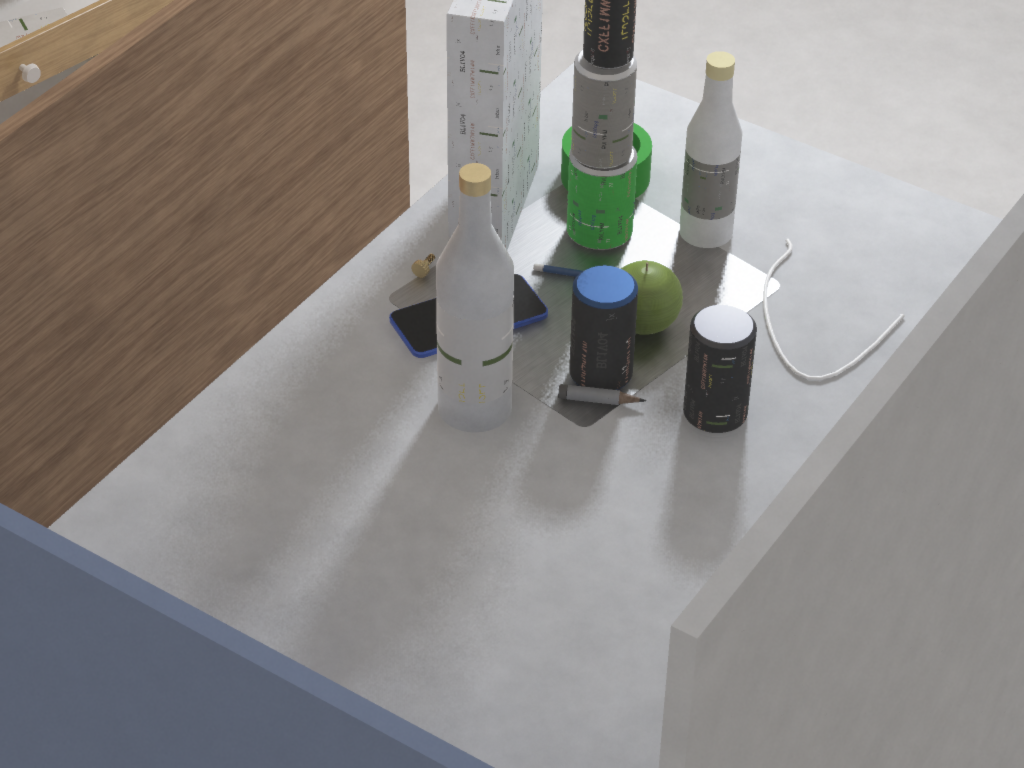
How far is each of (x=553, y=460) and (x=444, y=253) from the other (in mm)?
244

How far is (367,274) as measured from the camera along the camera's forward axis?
2.550 meters

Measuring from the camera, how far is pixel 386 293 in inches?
99.49

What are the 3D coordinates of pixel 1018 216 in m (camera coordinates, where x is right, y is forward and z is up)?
(0.401, 1.848, 0.133)

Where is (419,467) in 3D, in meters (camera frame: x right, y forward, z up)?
(-0.092, 2.330, -0.083)

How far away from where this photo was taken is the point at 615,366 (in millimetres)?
2386

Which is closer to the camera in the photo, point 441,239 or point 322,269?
point 441,239

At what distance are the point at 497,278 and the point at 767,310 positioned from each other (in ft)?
1.276

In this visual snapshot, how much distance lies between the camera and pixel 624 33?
2.407 metres

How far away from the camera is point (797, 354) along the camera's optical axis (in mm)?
2462

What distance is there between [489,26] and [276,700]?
79.7 cm

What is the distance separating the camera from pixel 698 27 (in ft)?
13.657

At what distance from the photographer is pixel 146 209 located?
8.788 ft

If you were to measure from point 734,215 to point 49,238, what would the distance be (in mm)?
752

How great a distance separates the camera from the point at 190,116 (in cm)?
268.1

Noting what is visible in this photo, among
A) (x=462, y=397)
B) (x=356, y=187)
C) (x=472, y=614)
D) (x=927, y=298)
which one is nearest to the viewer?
(x=472, y=614)

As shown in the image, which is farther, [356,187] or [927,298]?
[356,187]
